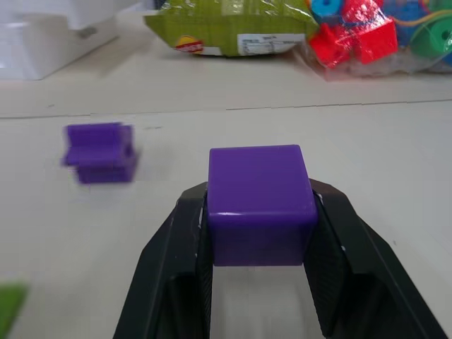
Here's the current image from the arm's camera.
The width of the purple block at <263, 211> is 0.028 metres.
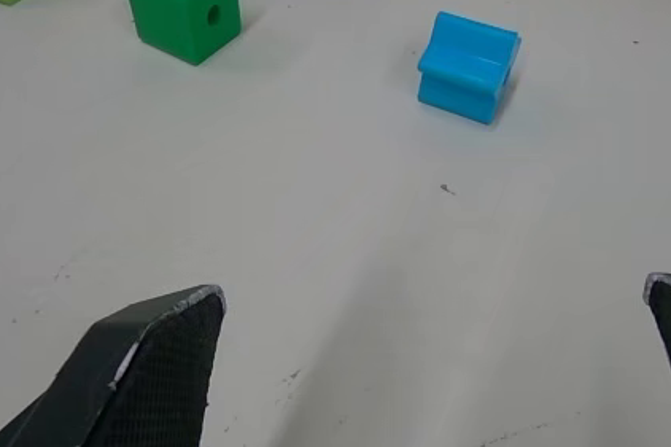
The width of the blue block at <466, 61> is 0.031 metres.
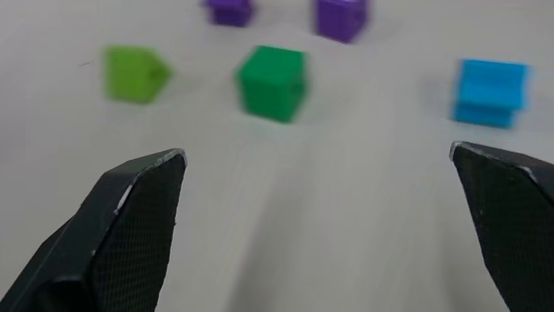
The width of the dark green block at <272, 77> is 0.043 metres.
